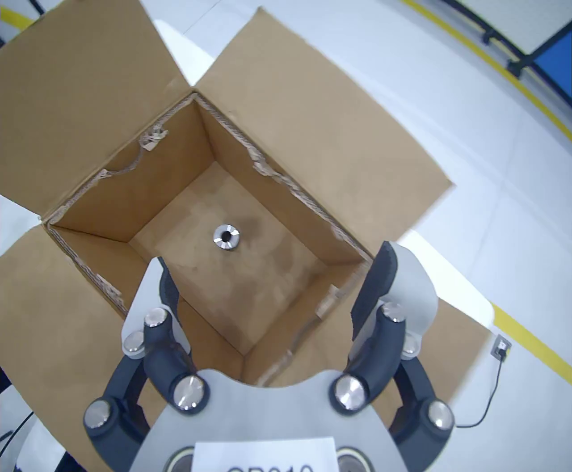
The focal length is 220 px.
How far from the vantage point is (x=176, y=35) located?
462 millimetres

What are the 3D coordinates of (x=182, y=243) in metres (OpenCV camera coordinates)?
(-0.167, 0.009, 0.392)

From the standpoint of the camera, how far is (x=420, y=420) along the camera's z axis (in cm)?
6.3

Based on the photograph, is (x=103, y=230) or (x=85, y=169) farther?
(x=103, y=230)

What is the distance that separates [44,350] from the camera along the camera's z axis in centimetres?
20.2

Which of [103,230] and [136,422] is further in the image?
[103,230]

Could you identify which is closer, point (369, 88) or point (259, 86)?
point (259, 86)

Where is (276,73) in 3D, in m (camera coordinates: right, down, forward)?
(0.003, -0.200, 0.250)

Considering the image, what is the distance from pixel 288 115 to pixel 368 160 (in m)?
0.110

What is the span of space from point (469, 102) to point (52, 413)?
81.43 inches

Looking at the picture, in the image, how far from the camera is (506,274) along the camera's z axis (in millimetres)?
1061

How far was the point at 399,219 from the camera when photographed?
0.242 meters

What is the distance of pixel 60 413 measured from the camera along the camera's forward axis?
19.1cm

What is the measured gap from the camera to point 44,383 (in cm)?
19.6

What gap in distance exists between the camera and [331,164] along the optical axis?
0.251m

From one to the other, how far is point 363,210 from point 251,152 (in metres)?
0.155

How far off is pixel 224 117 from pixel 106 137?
0.132 m
